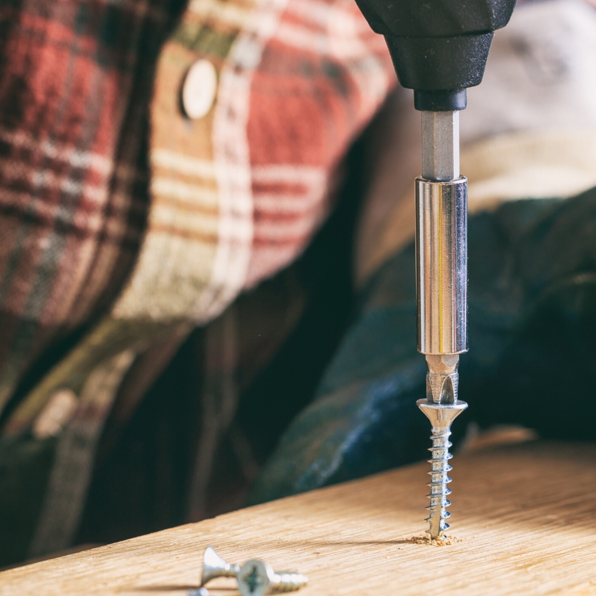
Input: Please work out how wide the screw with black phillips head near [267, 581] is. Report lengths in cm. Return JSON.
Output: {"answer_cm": 0.7}
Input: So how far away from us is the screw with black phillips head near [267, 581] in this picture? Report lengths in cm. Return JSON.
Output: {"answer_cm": 29.2}
